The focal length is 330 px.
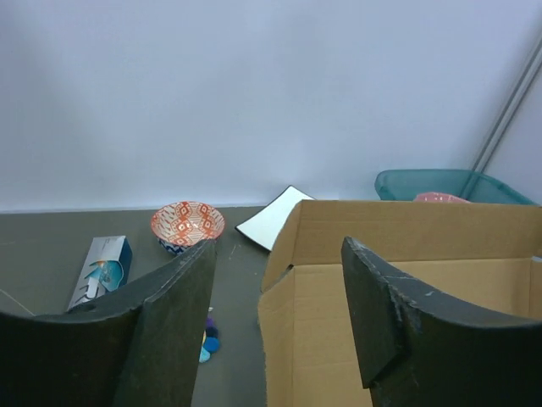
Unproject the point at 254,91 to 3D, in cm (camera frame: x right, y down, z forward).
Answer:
(-3.8, -20.6, 60.2)

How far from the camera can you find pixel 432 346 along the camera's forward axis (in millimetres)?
62

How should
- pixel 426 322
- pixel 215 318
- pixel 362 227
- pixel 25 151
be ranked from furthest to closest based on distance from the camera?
pixel 25 151, pixel 215 318, pixel 362 227, pixel 426 322

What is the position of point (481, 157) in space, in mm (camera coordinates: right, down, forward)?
(535, -121, 850)

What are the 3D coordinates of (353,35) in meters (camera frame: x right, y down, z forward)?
(0.141, -0.304, 0.592)

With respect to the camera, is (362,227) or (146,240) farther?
(146,240)

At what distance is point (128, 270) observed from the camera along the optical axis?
50.6 centimetres

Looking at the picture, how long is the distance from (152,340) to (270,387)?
18.0cm

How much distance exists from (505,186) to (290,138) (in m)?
0.560

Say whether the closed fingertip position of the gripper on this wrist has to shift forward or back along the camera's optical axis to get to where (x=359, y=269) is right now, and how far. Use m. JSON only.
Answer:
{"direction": "back", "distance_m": 0.030}

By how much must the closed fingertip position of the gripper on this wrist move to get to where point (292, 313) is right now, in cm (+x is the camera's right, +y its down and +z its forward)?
(1.3, 6.8, 11.5)

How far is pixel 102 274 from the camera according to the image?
0.439 metres

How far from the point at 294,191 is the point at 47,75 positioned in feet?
1.601

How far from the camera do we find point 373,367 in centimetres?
10.2

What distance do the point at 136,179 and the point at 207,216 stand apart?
16.9cm

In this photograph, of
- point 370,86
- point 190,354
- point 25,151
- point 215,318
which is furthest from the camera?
point 370,86

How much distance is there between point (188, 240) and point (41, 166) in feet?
0.940

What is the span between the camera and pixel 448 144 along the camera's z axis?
0.812 metres

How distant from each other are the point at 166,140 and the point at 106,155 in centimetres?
10.9

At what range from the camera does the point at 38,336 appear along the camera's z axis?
4.6cm

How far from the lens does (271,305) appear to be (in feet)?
0.769

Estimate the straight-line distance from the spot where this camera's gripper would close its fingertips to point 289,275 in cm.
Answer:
11.1

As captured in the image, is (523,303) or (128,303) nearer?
(128,303)

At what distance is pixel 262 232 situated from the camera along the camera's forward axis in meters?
0.615

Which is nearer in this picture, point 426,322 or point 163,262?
point 426,322

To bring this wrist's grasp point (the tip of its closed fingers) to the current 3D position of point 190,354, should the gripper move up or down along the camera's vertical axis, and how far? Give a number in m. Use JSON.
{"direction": "down", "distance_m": 0.032}

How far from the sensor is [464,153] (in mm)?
845
